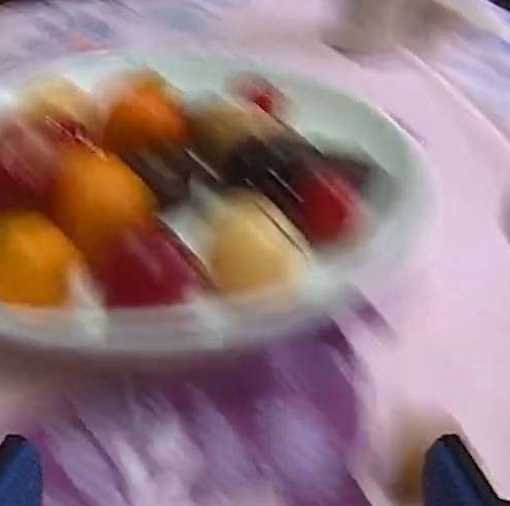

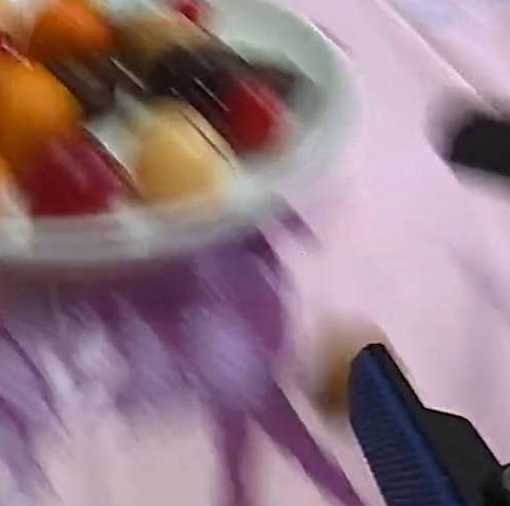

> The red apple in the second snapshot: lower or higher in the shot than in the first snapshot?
Higher
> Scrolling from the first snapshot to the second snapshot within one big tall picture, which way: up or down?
Down
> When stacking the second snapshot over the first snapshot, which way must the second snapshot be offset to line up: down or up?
Down
